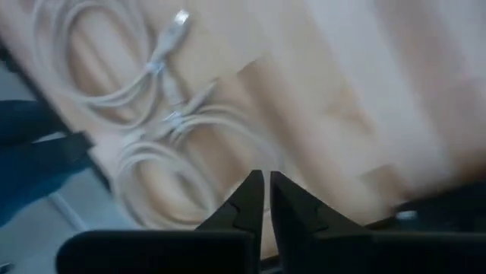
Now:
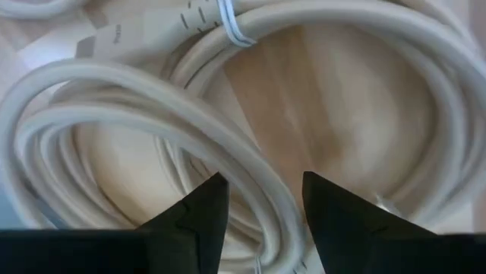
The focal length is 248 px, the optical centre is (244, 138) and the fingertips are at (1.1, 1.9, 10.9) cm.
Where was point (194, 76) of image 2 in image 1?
[175, 141]
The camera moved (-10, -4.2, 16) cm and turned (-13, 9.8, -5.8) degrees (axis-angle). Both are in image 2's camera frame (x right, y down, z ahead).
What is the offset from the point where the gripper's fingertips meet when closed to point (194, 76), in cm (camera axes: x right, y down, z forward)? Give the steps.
In image 1: (175, 141)
Lens distortion: small
With the camera's turn undone = (175, 141) rotated by (13, -9.8, 5.8) degrees = (127, 72)
Parallax in x = 127 - 194 = -67 px
Pixels from centre = 127 - 244 = -117 px
Depth = (focal length * move right - pixels from centre * move ahead) / parallax = (248 * (-10) - (-117) * 16) / (-67) = (-2480 - (-1872)) / (-67) = -608 / (-67) = 9.1 cm
Right of the camera = (x - centre x) * depth / focal length = (194 - 244) * 9.1 / 248 = -1.8 cm
Down from the camera = (y - centre y) * depth / focal length = (76 - 138) * 9.1 / 248 = -2.3 cm
From the fingertips = (right, down, depth) - fingertips = (-1.8, -2.3, 9.1) - (1.1, 1.9, 10.9) = (-2.9, -4.2, -1.8) cm
Would closing now pinch that exact spot? no
